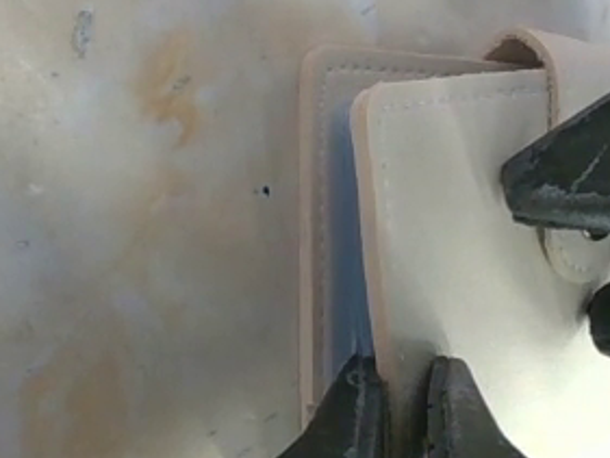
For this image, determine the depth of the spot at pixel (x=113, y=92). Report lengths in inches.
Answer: 5.2 in
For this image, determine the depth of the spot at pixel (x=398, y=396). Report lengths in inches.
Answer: 5.4 in
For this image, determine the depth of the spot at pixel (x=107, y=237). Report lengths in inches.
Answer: 5.2 in
